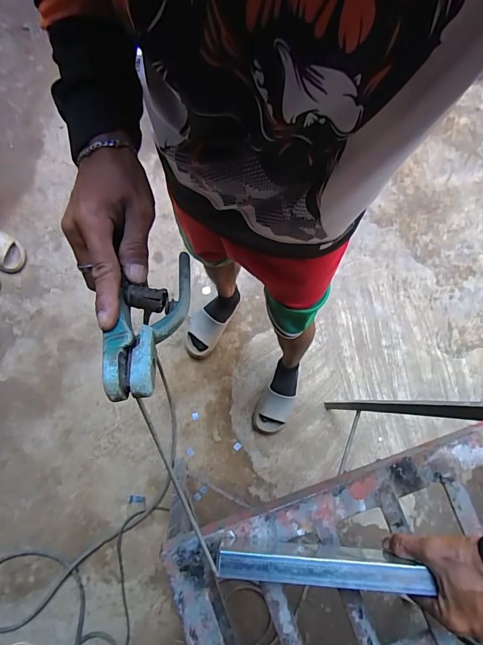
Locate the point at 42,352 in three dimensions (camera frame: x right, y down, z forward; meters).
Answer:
(-0.711, 0.109, 1.282)

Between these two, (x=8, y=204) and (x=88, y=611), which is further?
(x=8, y=204)

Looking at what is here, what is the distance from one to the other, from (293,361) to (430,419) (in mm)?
581

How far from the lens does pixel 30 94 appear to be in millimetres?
1613

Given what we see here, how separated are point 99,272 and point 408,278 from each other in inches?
54.13

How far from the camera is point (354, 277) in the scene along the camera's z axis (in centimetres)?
144.1

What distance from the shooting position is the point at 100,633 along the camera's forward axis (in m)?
1.05

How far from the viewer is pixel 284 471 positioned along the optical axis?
1247 mm

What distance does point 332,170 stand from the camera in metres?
0.37

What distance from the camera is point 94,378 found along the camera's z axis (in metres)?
1.26

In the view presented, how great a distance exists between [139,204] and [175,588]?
0.40m

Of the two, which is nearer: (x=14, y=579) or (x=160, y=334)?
(x=160, y=334)

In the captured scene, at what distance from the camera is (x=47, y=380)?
125.9 centimetres

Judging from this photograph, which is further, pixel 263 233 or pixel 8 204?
pixel 8 204

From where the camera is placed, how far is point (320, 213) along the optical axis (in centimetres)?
40.8

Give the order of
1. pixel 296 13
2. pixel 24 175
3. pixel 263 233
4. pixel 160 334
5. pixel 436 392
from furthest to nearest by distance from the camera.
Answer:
1. pixel 24 175
2. pixel 436 392
3. pixel 263 233
4. pixel 160 334
5. pixel 296 13

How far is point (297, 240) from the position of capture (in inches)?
20.75

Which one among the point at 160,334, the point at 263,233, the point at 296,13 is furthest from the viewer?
the point at 263,233

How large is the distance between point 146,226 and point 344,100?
16.9cm

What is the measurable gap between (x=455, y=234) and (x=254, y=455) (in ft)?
3.67

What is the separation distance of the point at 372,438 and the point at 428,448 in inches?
34.86

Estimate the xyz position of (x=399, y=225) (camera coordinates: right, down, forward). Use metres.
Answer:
(0.595, -0.362, 1.513)

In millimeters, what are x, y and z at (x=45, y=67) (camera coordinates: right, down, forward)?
(-836, -1073, 1640)
